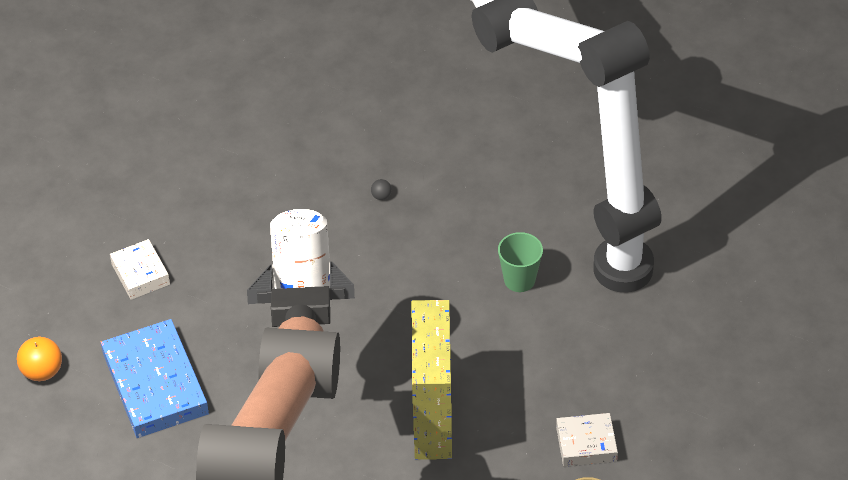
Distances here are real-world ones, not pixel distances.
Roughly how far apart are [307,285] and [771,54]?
115.7cm

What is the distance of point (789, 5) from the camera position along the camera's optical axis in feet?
13.84

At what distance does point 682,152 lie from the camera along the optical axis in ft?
13.09

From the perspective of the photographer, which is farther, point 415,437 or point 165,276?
point 165,276

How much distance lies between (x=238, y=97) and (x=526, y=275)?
0.68 meters

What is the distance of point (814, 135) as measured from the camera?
4.01 metres

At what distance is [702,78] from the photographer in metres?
4.10

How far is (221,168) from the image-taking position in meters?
3.98

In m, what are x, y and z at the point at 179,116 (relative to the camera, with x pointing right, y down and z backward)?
(-0.436, -0.220, -4.065)

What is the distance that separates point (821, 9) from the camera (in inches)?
165.71

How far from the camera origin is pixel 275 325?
3293 millimetres

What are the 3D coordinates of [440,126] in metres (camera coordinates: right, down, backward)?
(0.029, -0.201, -4.038)

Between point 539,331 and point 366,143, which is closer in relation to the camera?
point 539,331

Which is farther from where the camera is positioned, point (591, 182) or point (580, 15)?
point (580, 15)

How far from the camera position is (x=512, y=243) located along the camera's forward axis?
378.3 centimetres

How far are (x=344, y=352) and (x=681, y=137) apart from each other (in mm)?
746

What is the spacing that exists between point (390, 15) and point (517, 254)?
2.113 feet
